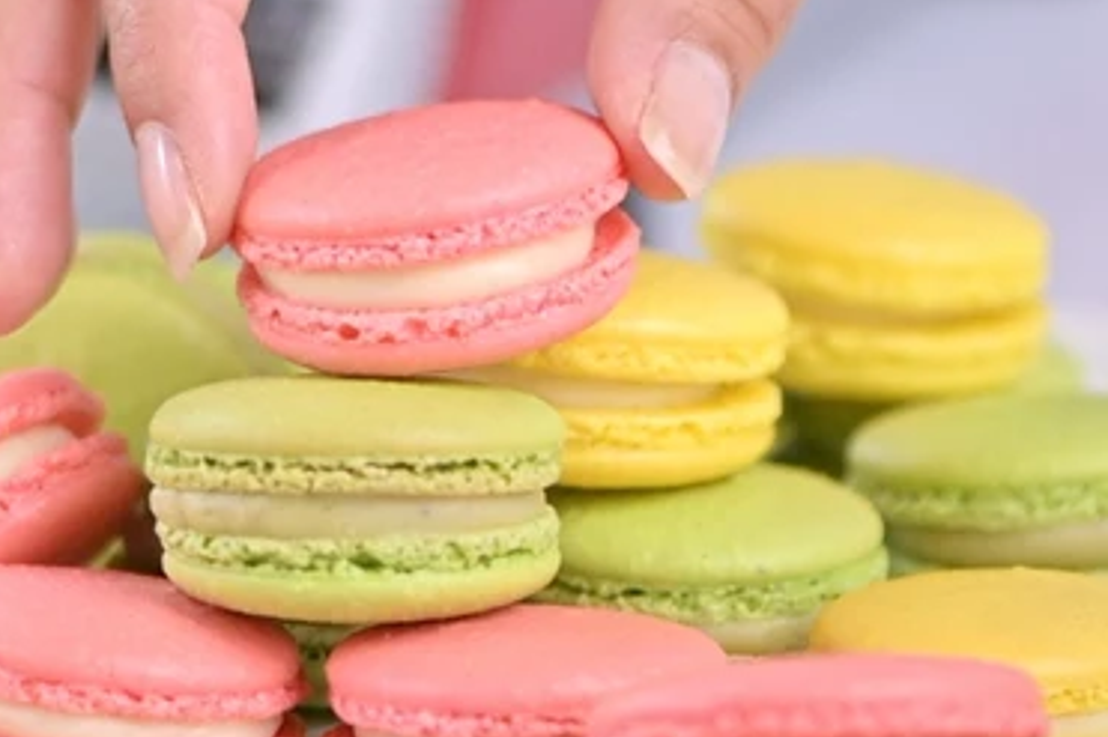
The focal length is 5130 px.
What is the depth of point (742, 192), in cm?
64.7
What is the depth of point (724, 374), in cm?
57.8
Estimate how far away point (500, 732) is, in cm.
52.1
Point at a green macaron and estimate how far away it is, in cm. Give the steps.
Pixel: (356, 496)
Opposite edges: (153, 493), (545, 502)
Size in pixels = sqrt((545 - 153)^2 + (502 - 493)^2) = 392 px
Actual size: about 4.1 cm
Depth = focal length * actual size / size in pixels = 5130 * 4.1 / 392 = 53.7 cm
